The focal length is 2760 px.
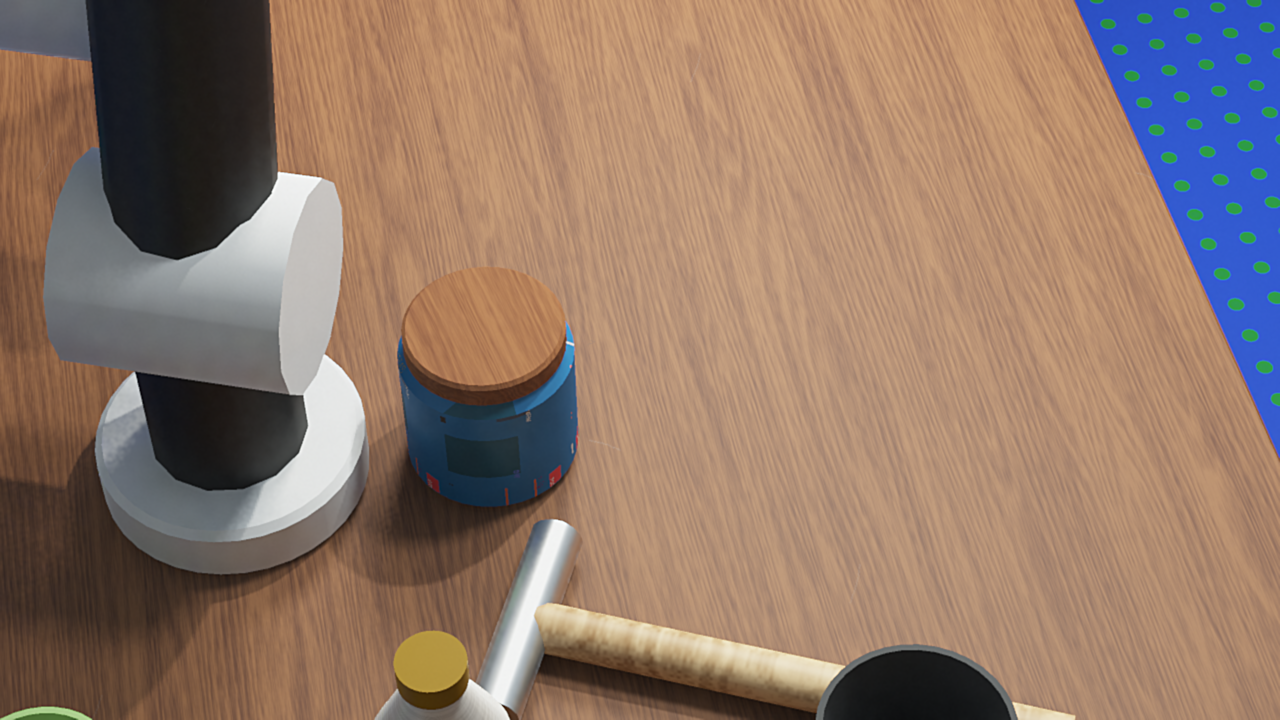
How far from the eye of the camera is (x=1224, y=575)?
1384mm

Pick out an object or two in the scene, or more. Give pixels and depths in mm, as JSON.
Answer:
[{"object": "jar", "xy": [488, 386], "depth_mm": 1346}]

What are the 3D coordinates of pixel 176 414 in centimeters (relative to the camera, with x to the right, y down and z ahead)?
(-22.5, 2.6, 134.2)

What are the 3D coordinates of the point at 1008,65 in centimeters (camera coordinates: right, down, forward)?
(21.6, -17.3, 162.4)

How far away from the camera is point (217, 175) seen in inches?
48.96

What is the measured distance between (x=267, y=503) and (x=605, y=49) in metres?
0.400

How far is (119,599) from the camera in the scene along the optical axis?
1.384 meters

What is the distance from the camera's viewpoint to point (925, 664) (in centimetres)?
123.3

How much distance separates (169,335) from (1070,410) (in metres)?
0.480

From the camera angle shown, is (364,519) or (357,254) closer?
(364,519)

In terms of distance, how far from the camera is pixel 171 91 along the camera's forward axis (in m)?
1.213

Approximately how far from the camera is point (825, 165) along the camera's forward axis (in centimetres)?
157.3

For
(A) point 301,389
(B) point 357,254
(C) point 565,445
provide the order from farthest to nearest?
(B) point 357,254
(C) point 565,445
(A) point 301,389

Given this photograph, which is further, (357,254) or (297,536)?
(357,254)

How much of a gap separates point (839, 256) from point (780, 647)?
26.3 cm

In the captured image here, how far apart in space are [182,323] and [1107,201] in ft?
1.820

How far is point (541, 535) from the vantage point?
1.374 metres

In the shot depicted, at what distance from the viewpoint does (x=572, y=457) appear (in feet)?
4.680
